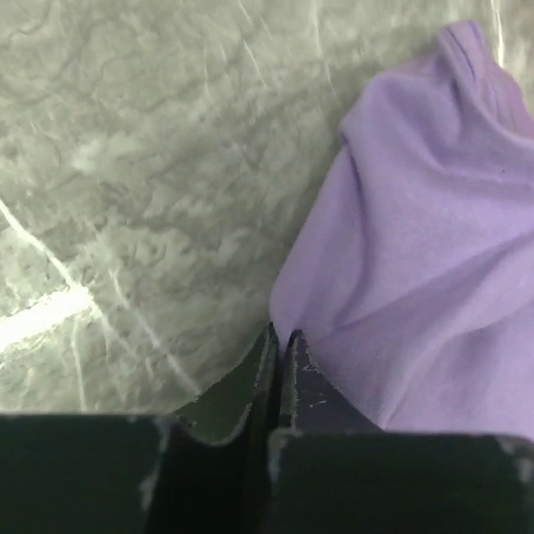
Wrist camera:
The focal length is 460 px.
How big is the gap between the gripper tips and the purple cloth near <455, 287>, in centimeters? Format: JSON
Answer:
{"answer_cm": 6.1}
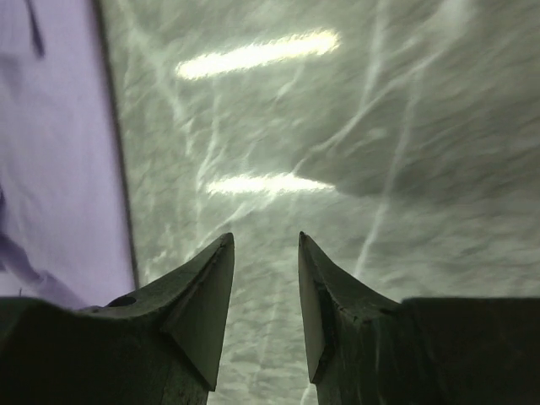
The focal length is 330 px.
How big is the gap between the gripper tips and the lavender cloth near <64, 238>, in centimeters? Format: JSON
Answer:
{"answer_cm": 22.2}
